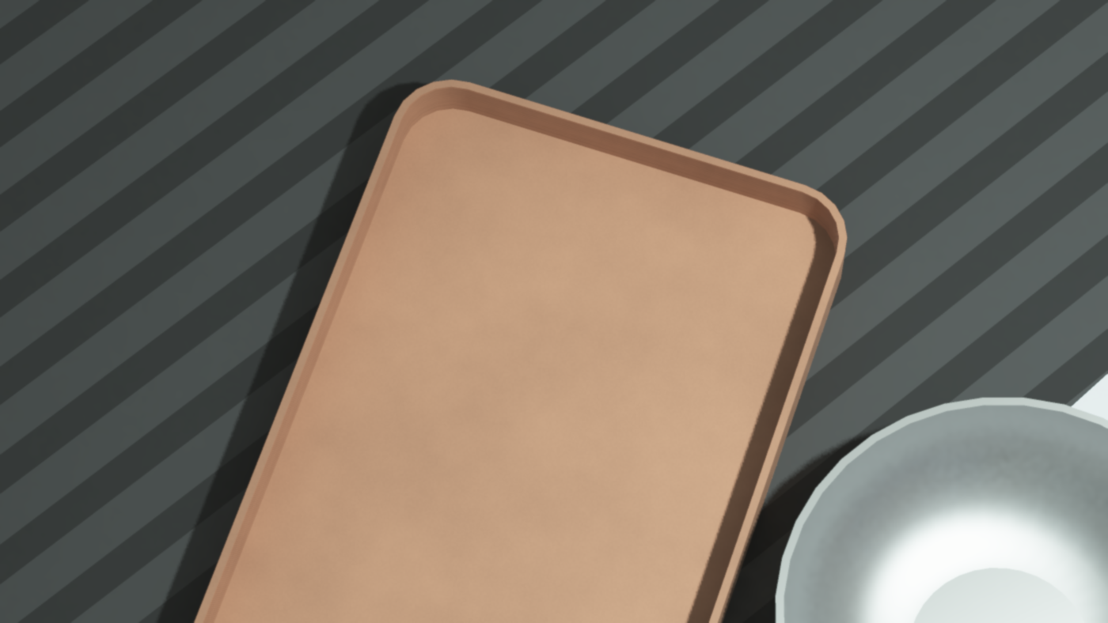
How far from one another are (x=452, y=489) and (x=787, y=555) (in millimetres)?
141

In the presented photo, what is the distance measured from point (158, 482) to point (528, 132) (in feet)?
0.673

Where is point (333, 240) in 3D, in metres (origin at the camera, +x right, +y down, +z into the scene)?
(-0.087, -0.028, 1.633)

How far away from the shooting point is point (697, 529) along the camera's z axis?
1.582m

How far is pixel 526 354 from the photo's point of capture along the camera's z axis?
161.0 cm

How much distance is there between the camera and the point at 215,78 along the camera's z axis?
1.661 m

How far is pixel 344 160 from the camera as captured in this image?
164.6 centimetres

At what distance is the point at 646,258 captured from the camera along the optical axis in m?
1.626

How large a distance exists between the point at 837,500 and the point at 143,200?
0.306 meters

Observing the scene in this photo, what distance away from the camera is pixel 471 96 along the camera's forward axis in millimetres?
1637

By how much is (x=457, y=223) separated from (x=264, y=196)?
0.255 feet

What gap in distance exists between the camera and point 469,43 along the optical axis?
166.6cm

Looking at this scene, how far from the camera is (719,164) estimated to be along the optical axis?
5.311ft

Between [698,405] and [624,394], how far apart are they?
29mm

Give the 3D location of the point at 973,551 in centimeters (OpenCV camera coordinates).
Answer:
(16.0, 9.2, 157.6)

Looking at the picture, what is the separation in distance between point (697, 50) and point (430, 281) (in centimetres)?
14.8

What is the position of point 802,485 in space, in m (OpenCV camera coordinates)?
(0.096, 0.067, 1.592)

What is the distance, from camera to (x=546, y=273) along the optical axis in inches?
63.92
